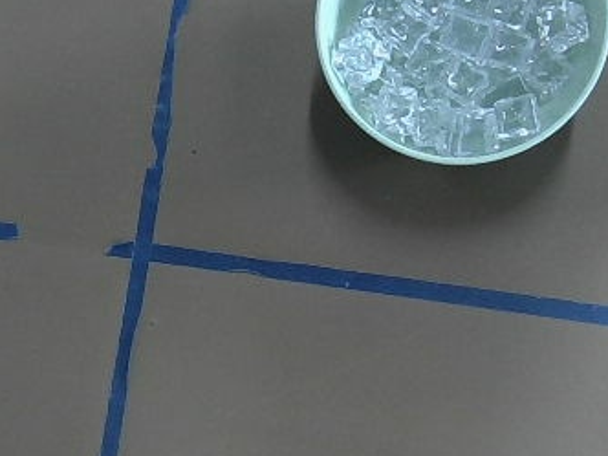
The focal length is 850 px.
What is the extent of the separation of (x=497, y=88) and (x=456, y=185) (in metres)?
0.058

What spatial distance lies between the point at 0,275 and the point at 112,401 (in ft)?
0.310

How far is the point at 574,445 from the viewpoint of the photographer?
419 millimetres

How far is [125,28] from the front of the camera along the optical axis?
0.476 meters

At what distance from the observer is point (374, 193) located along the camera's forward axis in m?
0.447

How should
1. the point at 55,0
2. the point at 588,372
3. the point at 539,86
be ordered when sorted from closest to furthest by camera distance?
the point at 539,86 → the point at 588,372 → the point at 55,0

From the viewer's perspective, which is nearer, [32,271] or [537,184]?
[537,184]

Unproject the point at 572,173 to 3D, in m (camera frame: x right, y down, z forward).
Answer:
(0.138, -0.028, 0.432)

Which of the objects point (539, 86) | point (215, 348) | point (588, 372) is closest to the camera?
point (539, 86)

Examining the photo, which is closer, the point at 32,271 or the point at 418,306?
the point at 418,306

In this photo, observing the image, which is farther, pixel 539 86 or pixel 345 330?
pixel 345 330

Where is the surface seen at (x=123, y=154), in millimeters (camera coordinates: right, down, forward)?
(-99, -40, 470)

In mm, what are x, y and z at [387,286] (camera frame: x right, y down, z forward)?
(44, 31, 441)

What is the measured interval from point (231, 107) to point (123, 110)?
61 millimetres

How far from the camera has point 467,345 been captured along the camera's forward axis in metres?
0.432

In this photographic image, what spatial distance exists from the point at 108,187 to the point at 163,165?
33 millimetres

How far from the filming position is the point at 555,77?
0.392 m

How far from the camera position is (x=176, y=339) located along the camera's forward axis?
456 millimetres

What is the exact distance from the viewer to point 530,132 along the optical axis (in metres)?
0.390

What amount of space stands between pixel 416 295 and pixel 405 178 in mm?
62

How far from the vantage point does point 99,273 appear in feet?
1.528

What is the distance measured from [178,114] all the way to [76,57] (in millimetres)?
68

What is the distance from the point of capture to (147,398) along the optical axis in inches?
17.93
